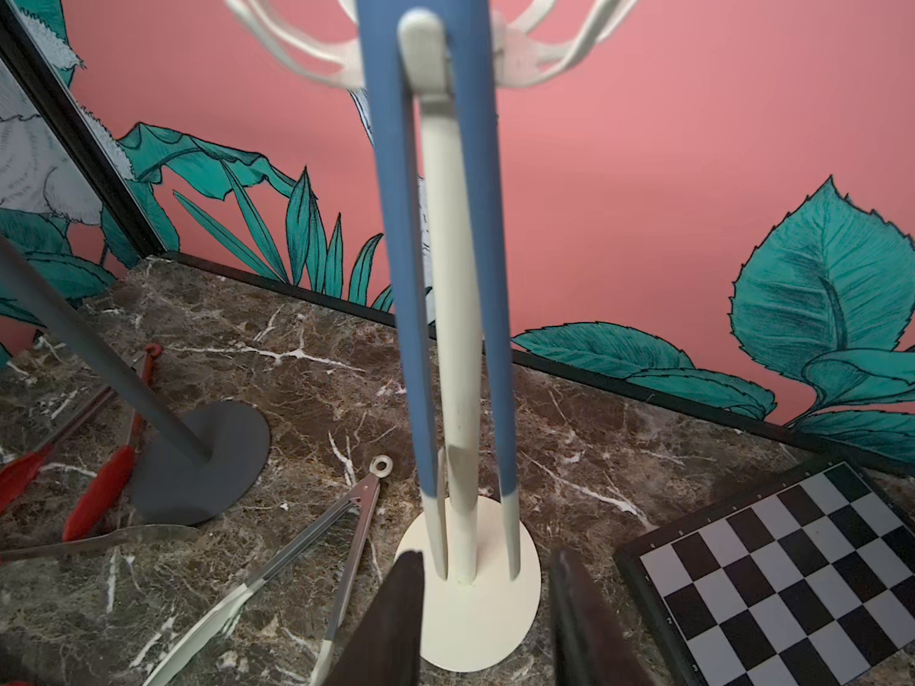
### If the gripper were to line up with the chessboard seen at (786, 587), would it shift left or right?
Right.

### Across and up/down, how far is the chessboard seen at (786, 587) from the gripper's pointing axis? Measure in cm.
26.8 centimeters to the right / 26.0 centimeters down.

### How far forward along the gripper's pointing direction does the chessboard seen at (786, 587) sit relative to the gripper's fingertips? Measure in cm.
About 17.0 centimeters.

